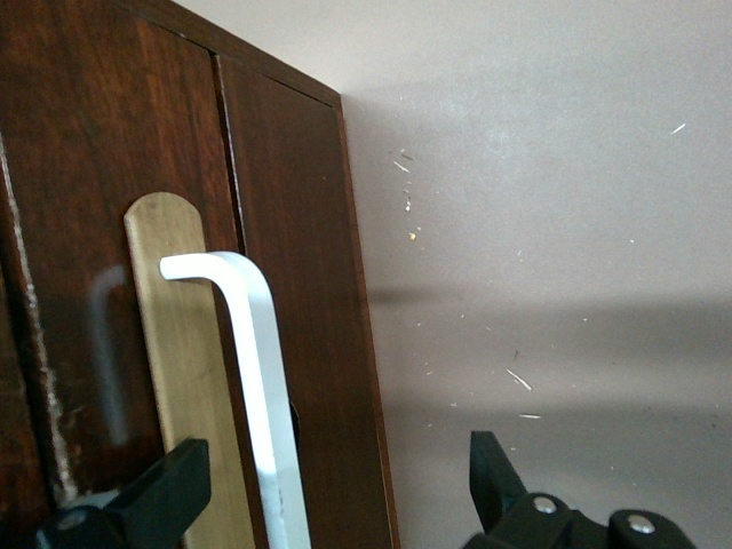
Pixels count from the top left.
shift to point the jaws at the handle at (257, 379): 2.2 cm to the left, then 3.6 cm up.
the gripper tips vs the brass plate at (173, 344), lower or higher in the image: Lower.
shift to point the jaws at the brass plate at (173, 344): 5.2 cm to the left, then 4.4 cm up.
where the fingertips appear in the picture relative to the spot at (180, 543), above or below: Above.
